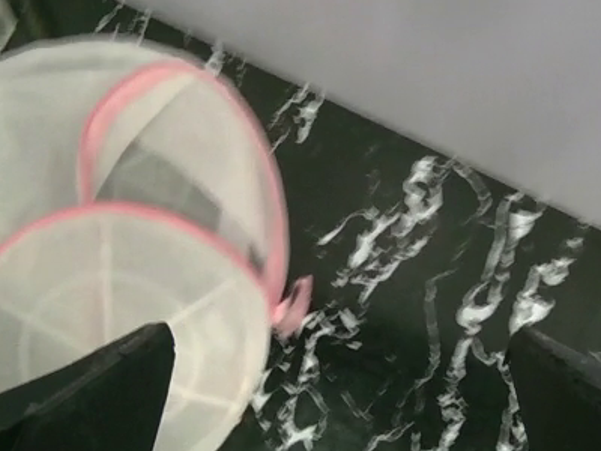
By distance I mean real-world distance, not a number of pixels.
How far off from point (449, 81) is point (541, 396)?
239mm

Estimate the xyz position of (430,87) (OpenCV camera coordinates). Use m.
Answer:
(0.076, -0.080, 0.341)

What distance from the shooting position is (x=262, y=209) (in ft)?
1.11

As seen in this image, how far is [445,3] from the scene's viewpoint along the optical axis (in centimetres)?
26.8

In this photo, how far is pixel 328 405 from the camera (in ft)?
1.18

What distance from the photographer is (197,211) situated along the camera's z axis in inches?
13.62

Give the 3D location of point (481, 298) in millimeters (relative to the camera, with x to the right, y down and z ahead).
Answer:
(124, 50, 389)

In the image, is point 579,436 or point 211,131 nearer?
point 579,436

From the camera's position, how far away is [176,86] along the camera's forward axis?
0.34m

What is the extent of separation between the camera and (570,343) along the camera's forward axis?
0.39 metres

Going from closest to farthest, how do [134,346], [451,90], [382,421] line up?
[134,346] < [451,90] < [382,421]

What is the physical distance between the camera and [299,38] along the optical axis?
347 millimetres

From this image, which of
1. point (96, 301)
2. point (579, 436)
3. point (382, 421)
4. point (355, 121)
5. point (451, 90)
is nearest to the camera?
point (579, 436)

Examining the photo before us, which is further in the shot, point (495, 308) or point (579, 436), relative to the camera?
point (495, 308)

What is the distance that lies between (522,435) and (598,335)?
0.304 feet

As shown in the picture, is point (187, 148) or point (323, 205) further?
point (323, 205)

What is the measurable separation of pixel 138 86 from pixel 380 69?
0.448 ft

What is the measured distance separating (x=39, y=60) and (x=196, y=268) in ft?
0.47

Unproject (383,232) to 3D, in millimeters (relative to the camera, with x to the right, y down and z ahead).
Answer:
(56, 5, 387)

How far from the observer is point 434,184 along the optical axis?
1.314ft

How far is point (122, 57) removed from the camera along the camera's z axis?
1.133 ft

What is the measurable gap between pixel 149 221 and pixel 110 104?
0.07m

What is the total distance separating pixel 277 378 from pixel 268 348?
0.02 metres
